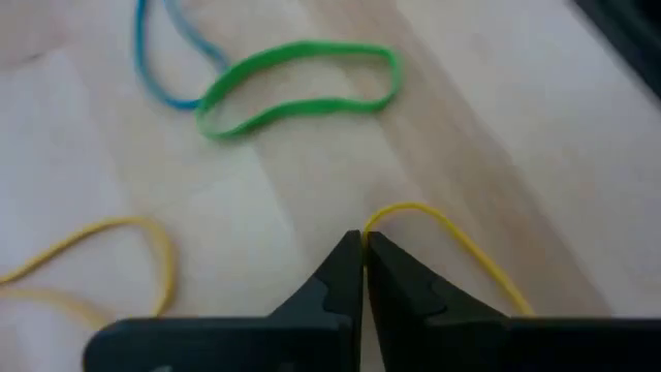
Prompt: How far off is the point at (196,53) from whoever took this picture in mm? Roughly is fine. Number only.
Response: 126

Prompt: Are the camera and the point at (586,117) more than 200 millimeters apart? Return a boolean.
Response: False

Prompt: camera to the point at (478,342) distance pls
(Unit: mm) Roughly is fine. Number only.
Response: 40

